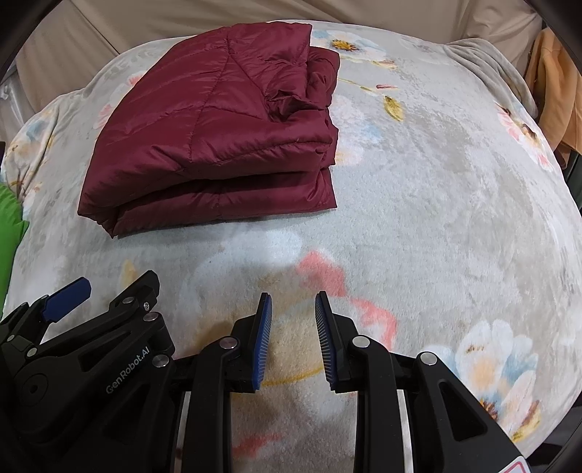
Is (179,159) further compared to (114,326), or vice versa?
(179,159)

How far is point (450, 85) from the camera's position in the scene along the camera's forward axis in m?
0.270

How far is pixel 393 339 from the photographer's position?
0.431 ft

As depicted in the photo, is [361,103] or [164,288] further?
[361,103]

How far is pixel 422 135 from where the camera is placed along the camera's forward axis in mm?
217

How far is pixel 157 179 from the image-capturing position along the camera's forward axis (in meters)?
0.127

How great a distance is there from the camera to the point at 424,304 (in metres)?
0.140

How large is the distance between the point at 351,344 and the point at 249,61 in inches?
9.09

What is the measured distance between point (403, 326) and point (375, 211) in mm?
94

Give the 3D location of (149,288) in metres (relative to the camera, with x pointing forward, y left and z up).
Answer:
(0.109, 0.082, -0.025)

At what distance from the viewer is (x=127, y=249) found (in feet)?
0.573

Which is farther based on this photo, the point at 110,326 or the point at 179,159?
the point at 179,159

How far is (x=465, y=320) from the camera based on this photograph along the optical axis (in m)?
0.129

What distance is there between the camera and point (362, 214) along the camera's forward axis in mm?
174

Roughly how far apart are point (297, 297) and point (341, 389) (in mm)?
87

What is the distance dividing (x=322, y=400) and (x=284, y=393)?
0.081 feet

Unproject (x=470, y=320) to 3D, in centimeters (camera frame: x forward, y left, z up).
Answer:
(12.9, -14.3, -5.9)

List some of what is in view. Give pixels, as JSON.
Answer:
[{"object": "orange cloth", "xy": [556, 98]}]
